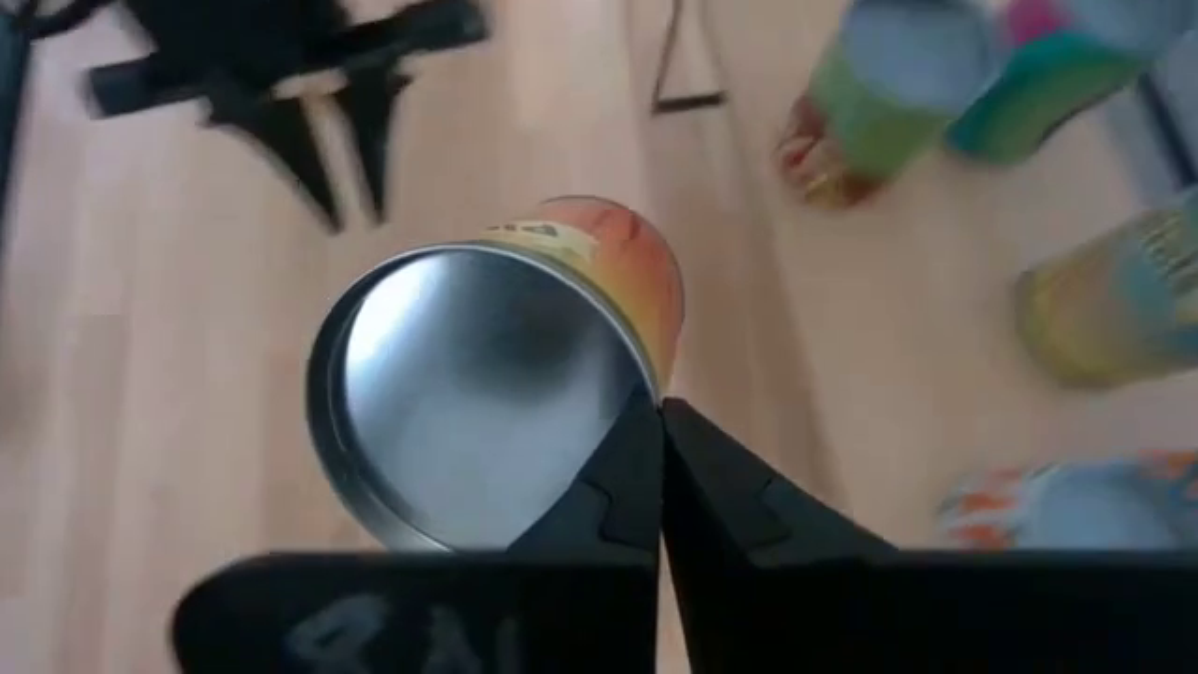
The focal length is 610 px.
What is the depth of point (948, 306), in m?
0.291
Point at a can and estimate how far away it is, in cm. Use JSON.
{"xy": [908, 64], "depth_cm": 23.4}
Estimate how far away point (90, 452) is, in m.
0.394
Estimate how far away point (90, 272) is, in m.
0.429
